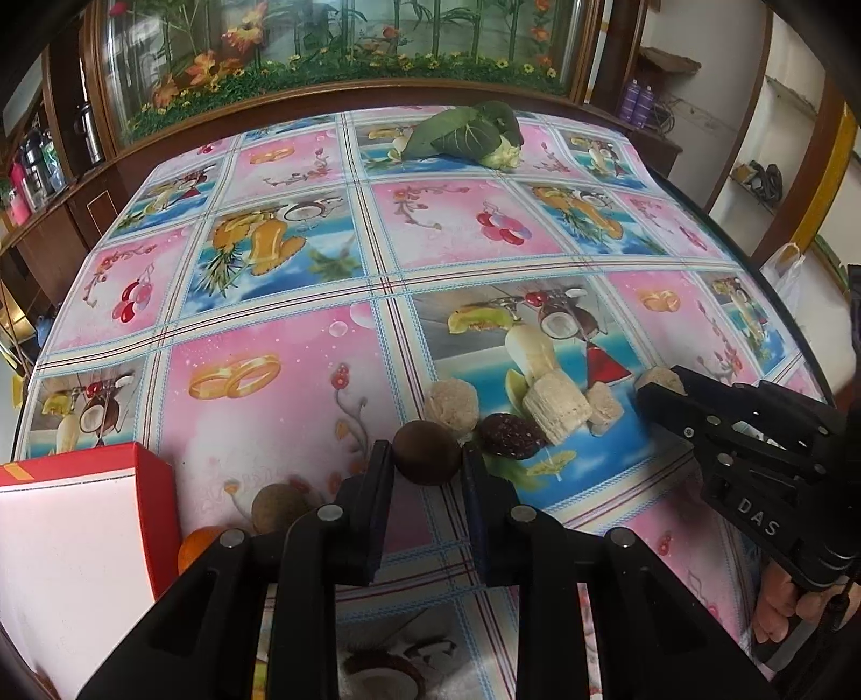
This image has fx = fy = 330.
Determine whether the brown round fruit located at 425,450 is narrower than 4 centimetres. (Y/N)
Y
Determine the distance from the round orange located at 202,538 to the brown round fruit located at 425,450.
Around 9.3 centimetres
